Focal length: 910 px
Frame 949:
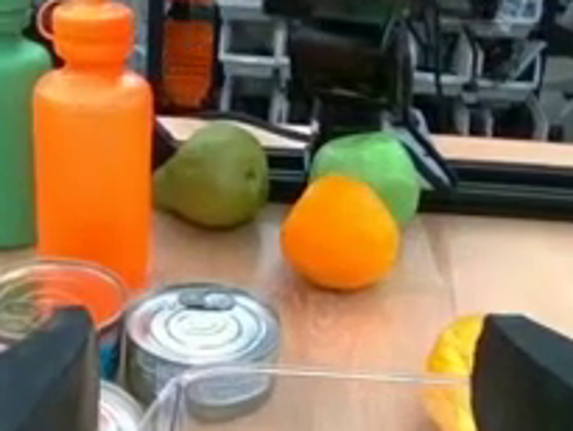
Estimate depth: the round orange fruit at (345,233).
57.6 cm
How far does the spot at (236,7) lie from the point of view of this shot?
232.4 cm
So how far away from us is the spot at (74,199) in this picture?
53.5 cm
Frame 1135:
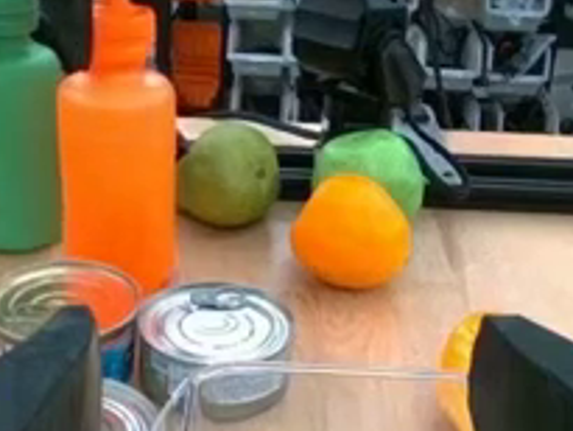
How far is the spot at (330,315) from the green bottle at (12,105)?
24.1 cm
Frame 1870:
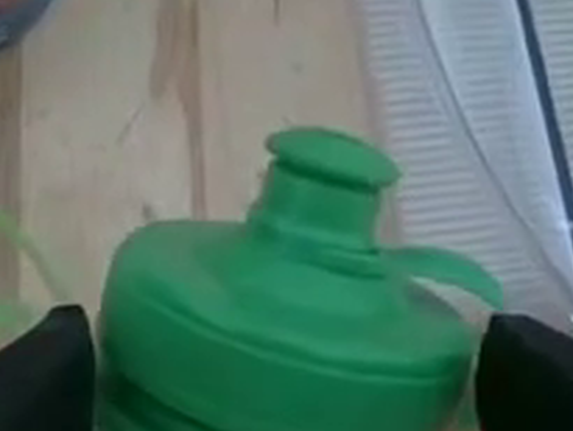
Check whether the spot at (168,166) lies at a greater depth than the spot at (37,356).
Yes
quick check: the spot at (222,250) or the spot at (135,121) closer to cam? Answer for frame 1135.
The spot at (135,121)
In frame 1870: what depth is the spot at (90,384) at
9.6 cm
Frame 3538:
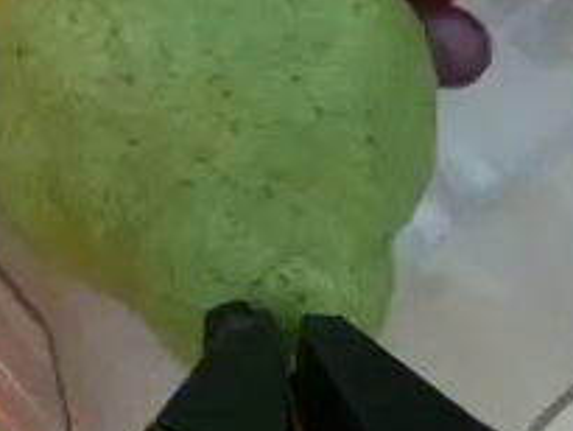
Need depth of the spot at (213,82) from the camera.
11.4 cm
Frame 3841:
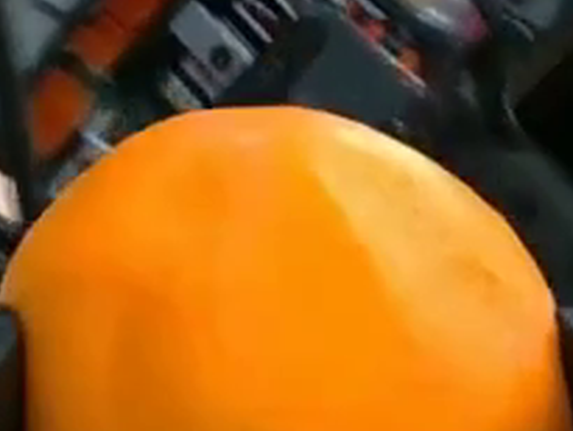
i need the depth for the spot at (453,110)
20.8 cm
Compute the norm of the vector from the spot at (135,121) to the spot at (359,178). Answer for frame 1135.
15.7 cm
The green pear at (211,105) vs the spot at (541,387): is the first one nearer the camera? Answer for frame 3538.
Yes
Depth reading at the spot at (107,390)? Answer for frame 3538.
21.7 cm
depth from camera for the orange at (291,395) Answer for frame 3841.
8.1 cm
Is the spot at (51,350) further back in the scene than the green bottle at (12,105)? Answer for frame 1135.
No
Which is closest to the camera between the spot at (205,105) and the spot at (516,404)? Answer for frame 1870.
The spot at (516,404)
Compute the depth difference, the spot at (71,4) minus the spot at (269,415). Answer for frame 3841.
232.6 cm
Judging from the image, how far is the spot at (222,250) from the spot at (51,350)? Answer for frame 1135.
54.5 cm
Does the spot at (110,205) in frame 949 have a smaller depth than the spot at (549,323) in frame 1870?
No
